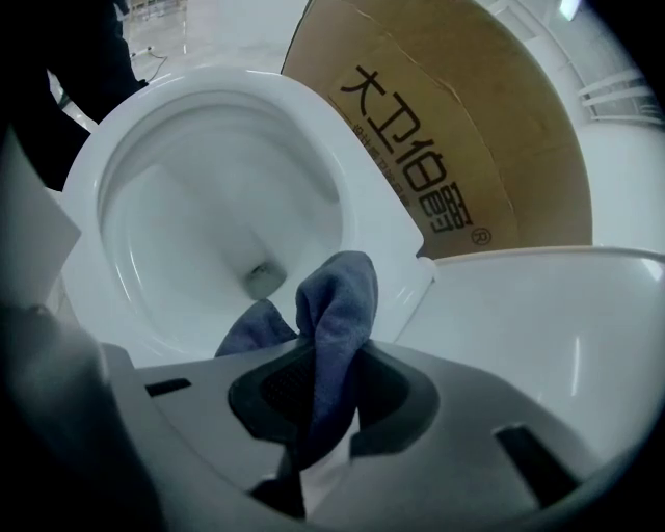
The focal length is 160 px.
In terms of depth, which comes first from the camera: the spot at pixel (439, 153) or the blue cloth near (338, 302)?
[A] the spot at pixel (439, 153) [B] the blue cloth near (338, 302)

[B]

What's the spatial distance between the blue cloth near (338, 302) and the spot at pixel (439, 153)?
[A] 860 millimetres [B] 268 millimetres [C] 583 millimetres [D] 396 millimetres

[B]

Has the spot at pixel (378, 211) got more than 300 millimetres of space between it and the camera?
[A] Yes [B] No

[B]

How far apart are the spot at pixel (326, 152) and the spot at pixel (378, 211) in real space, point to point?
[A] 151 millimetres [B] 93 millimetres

[B]

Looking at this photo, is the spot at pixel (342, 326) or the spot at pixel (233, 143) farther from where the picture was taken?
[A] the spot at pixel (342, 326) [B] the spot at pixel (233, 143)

[B]

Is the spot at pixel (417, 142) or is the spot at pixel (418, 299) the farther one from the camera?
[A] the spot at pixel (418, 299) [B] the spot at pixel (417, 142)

[B]

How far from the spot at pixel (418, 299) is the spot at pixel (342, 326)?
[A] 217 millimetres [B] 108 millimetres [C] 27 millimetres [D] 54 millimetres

[B]

